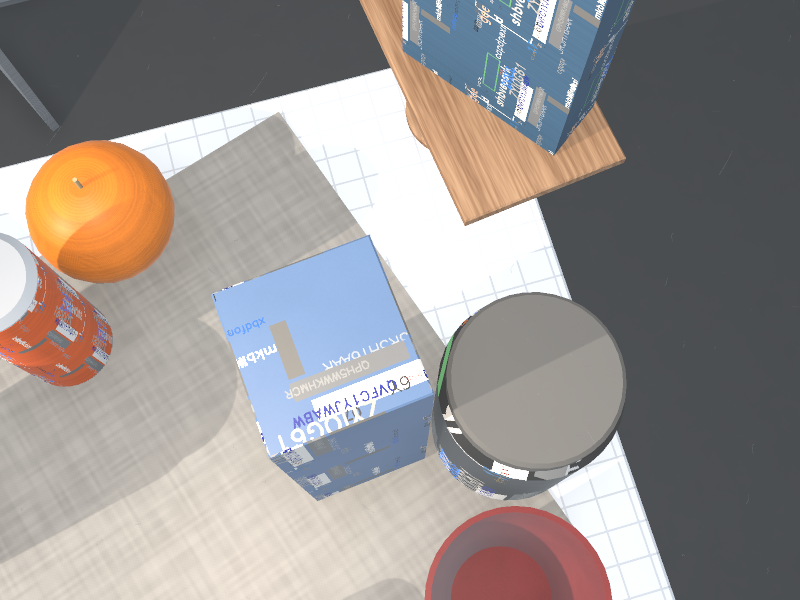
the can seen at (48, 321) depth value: 49 cm
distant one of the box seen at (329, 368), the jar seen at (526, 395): The jar
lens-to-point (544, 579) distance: 55 cm
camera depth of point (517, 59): 46 cm
